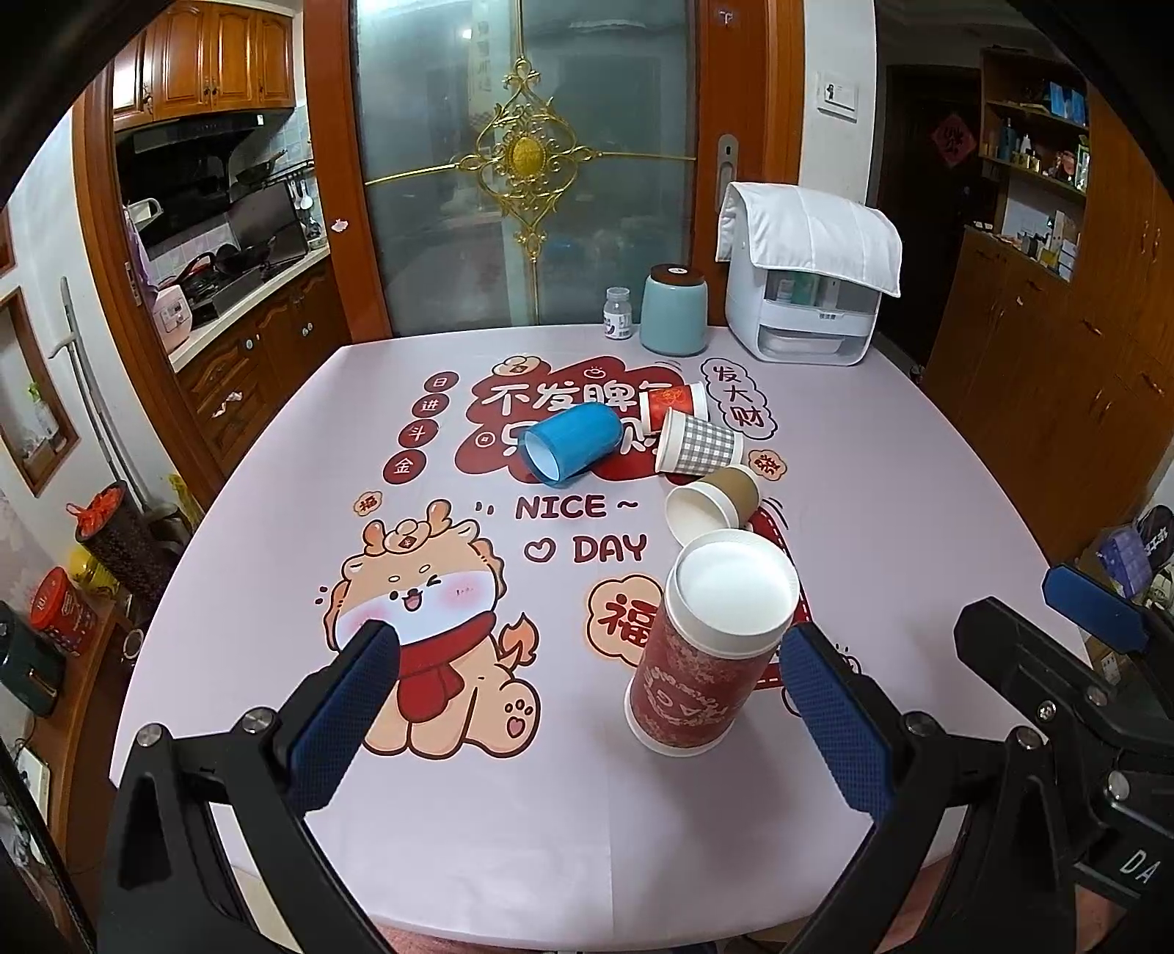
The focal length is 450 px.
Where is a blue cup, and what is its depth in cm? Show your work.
Pixel: (573, 444)
Edges: (527, 467), (617, 413)
Size in pixels = √((617 − 527)² + (467 − 413)²) = 105 px
Real size ≈ 11.9 cm
Depth = focal length × real size / size in pixels = 450 × 11.9 / 105 = 51.0 cm
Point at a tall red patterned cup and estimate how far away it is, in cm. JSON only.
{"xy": [698, 660], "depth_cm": 19.9}
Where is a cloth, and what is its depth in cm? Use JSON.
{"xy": [816, 234], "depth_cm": 52.7}
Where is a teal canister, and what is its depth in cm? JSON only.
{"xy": [674, 312], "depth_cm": 65.9}
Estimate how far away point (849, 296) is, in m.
0.61
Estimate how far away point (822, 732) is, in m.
0.08
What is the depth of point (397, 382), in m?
0.68
